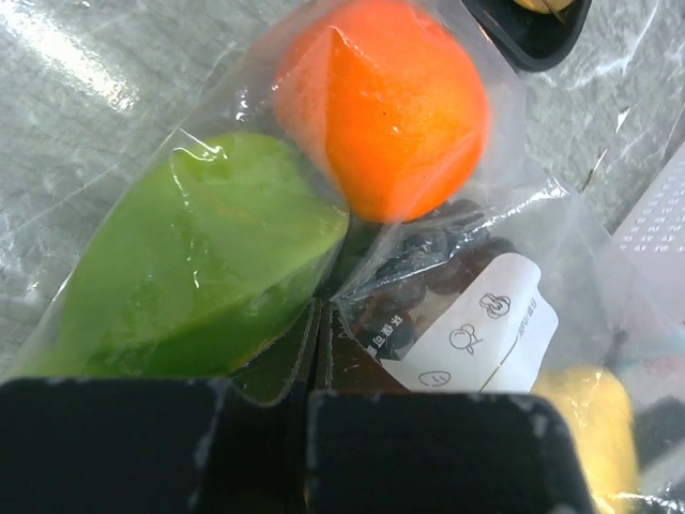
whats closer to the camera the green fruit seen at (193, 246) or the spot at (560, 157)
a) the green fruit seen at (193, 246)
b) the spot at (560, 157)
a

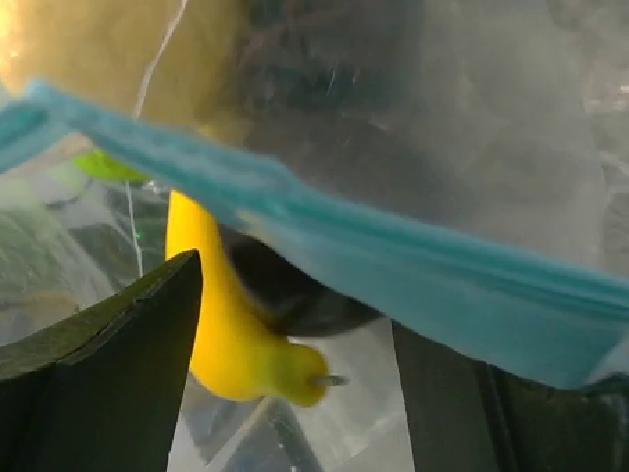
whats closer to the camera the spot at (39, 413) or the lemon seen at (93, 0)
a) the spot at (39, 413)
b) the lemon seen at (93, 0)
a

